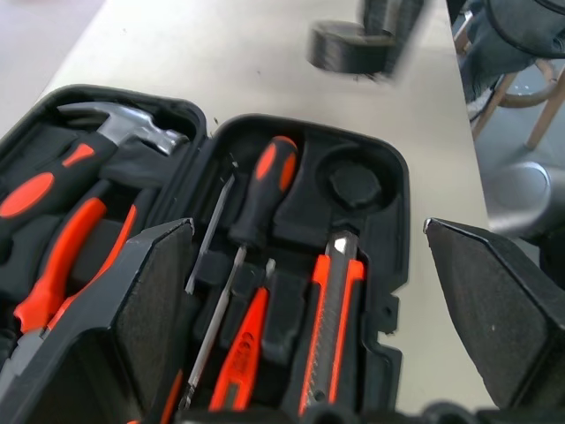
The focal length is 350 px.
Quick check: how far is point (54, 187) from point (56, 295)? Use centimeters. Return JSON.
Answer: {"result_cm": 6.9}
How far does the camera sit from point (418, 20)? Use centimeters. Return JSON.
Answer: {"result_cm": 17.6}
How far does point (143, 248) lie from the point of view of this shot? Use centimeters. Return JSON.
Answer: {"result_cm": 7.4}
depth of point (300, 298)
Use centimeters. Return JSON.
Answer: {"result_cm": 18.7}
